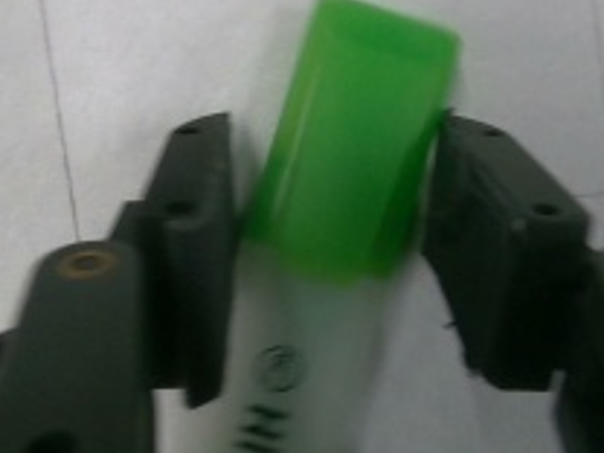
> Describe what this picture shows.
A blurry white object with a green cap and dark lettering sits between two dark gripper fingers.
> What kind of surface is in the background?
A whitish surface with thin dark lines
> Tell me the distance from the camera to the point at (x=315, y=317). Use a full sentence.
In this image, the depth of the point at (x=315, y=317) is roughly 9.7 cm.
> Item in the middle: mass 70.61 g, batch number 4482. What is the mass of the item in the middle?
70.61 g
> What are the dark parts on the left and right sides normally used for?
Gripping and holding things
